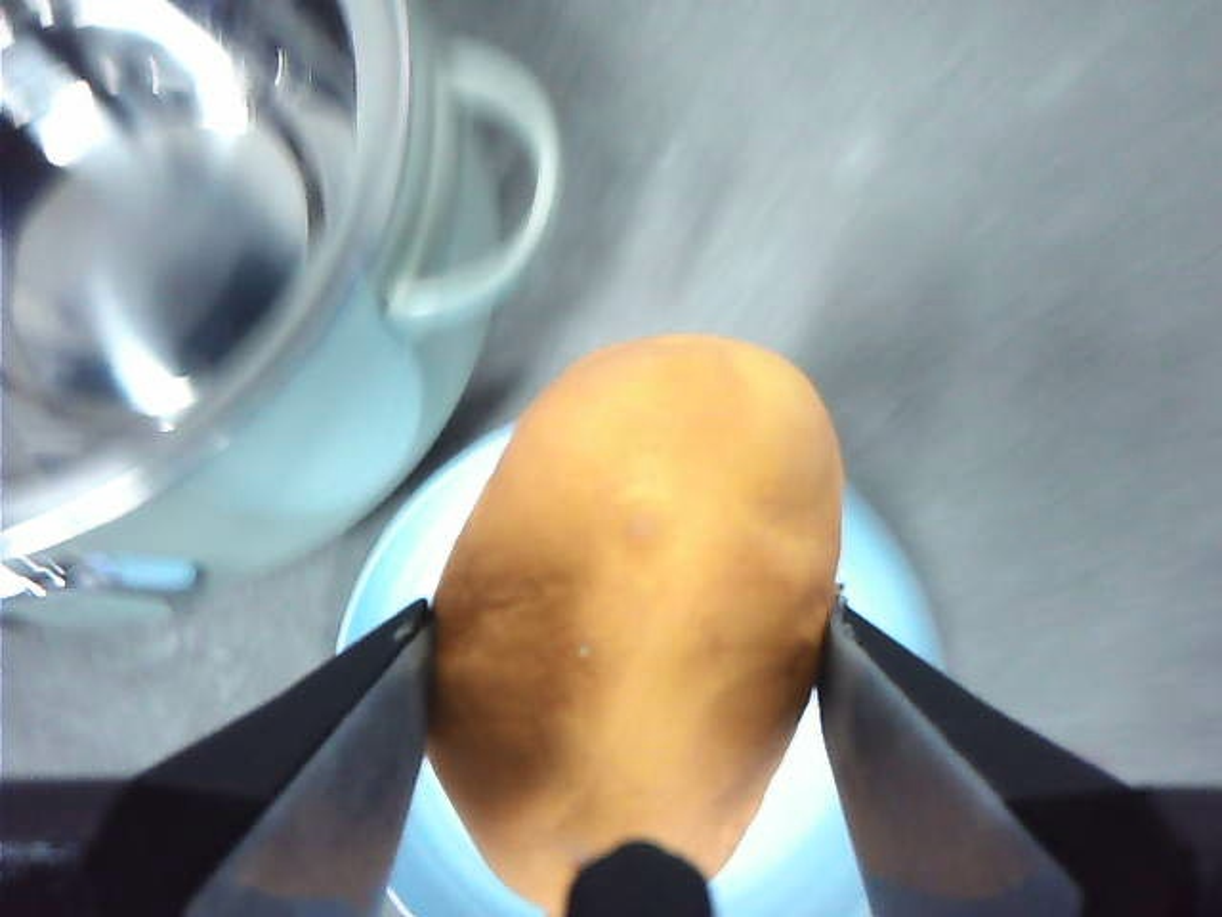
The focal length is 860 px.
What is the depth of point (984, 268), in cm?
34.2
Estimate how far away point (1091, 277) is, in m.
0.341
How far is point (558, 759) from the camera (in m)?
0.106
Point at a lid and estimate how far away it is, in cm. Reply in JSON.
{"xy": [197, 182], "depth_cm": 33.3}
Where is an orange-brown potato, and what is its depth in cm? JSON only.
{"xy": [638, 591], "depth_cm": 10.6}
